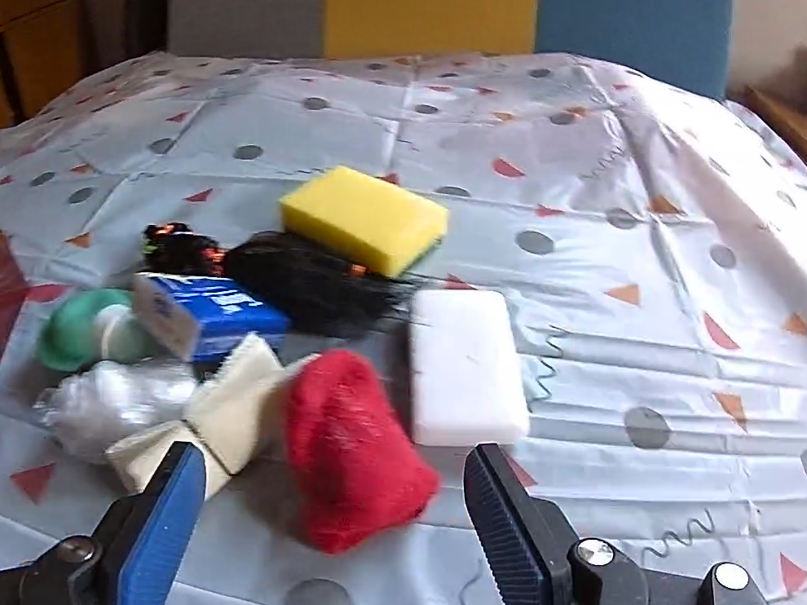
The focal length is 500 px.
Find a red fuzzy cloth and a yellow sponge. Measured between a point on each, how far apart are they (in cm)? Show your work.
Red fuzzy cloth: pixel (361, 475), depth ≈ 19.5 cm
Yellow sponge: pixel (370, 222), depth ≈ 32.9 cm
Offset across the image ≈ 12.8 cm
Depth offset = 32.9 - 19.5 = 13.4 cm
Straight-line distance = sqrt(offset across the image^2 + depth offset^2) = sqrt(12.8^2 + 13.4^2) = 18.5 cm
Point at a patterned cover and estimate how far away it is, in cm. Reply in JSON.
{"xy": [724, 398], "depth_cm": 24.2}
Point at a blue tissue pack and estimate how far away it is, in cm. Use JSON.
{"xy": [198, 317], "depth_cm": 22.4}
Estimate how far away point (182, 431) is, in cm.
20.0
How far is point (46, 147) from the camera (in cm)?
54.6
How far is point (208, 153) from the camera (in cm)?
49.5
